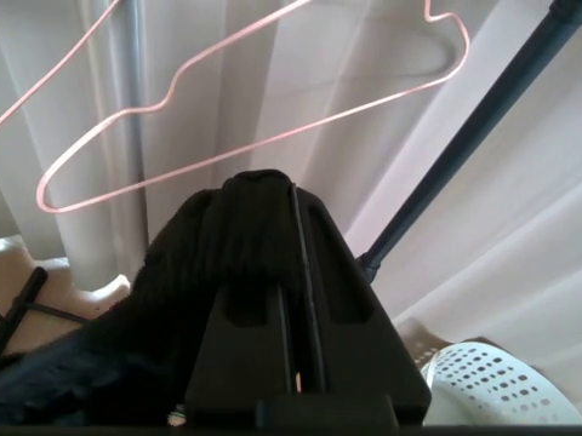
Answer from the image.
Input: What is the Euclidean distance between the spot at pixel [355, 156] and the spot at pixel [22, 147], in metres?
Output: about 0.646 m
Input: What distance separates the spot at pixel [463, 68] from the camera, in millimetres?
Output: about 452 mm
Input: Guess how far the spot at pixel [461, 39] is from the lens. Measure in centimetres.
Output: about 43.0 cm
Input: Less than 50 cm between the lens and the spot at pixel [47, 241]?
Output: no
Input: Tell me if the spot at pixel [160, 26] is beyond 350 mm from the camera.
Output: yes
